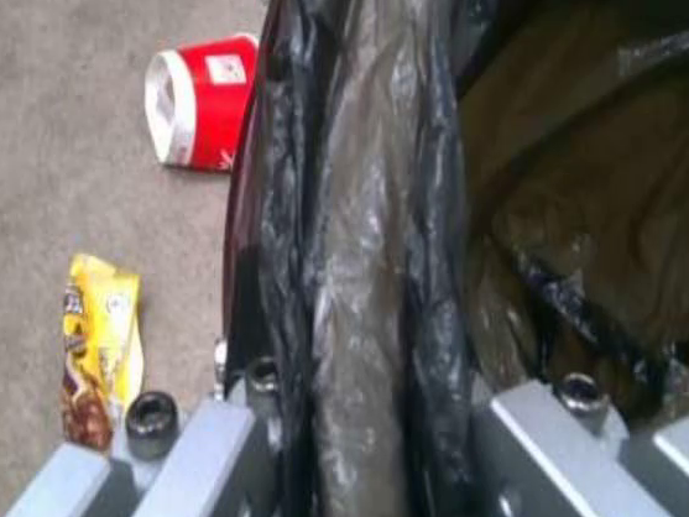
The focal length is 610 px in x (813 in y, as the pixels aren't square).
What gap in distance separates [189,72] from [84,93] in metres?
0.18

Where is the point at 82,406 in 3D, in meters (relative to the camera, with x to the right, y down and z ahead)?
(-0.194, 0.082, 0.438)

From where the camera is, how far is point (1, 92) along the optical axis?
0.66 metres

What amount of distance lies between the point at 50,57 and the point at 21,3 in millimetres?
110

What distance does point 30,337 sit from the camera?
1.640 feet

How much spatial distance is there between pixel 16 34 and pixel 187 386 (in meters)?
0.46

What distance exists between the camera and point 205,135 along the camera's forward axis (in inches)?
23.03

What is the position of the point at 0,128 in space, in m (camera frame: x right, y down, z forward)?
(-0.375, -0.106, 0.624)

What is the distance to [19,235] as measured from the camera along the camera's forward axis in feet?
1.81

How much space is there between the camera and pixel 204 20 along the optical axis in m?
0.80

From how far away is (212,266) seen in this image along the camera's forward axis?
1.885 ft

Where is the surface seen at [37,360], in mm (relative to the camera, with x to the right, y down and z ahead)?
(-257, 65, 492)

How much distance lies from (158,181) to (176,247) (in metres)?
0.08

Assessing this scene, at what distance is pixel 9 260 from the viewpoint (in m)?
0.53

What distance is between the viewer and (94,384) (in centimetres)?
46.0

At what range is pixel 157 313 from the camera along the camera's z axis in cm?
54.0
